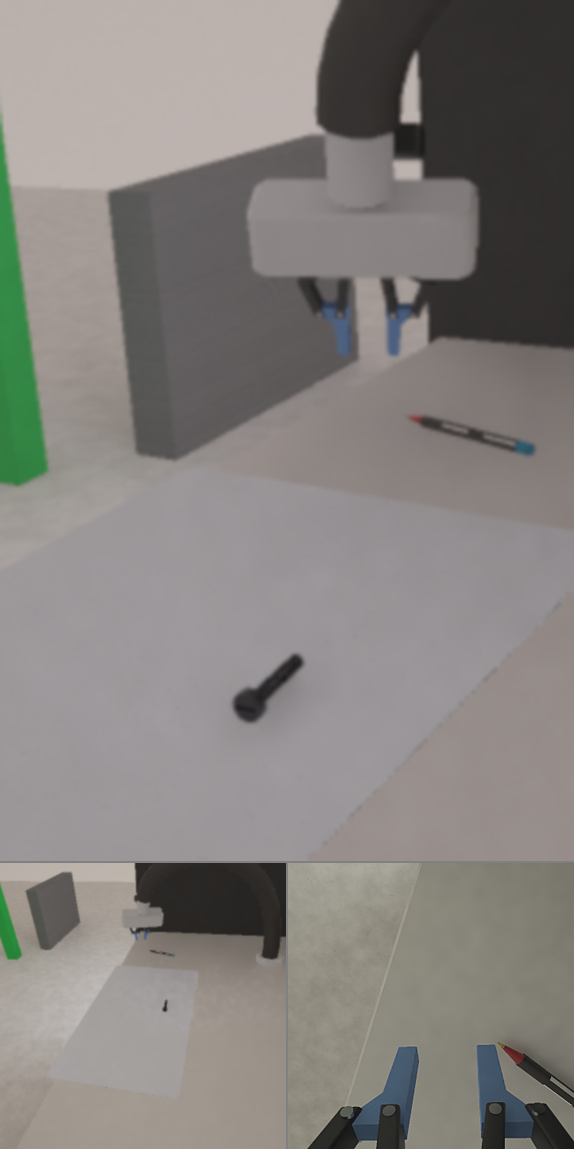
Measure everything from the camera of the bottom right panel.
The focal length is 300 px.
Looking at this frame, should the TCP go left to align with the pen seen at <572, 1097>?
no
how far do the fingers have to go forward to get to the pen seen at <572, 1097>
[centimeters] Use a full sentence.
Ignoring sideways offset, the pen seen at <572, 1097> is ahead of the fingertips along the approach axis by 2.0 centimeters.
